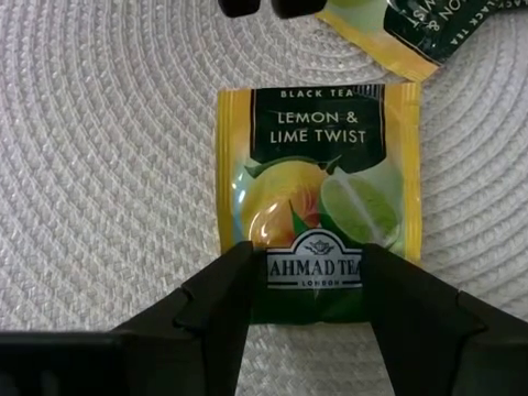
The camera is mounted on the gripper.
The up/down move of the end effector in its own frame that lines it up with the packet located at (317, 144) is 0.034m up.
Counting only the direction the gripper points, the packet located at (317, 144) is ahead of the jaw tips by 0.011m.
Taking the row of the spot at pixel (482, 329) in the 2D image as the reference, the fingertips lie above it.
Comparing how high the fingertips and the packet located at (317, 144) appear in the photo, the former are lower.
